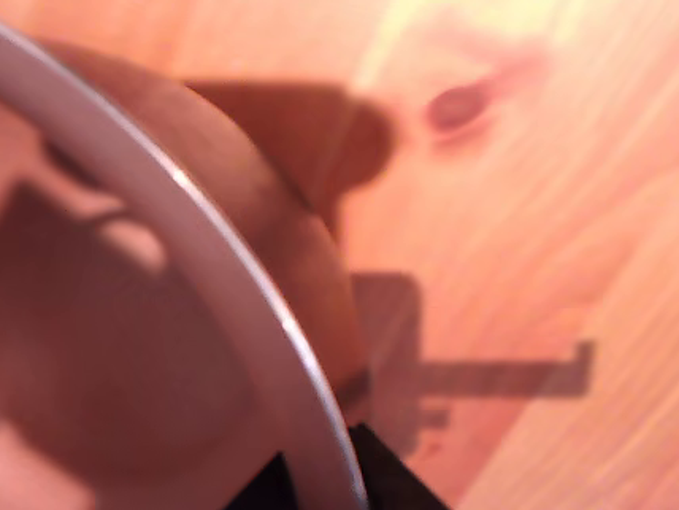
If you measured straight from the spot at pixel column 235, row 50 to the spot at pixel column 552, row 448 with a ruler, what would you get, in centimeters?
16.4 cm.

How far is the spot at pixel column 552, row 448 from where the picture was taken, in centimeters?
24.3 cm.

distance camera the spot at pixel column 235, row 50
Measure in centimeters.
20.4 cm.

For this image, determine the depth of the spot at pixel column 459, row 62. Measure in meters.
0.204 m.

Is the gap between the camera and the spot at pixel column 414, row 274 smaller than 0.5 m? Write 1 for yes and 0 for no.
1

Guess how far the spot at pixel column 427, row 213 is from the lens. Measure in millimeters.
219 mm.

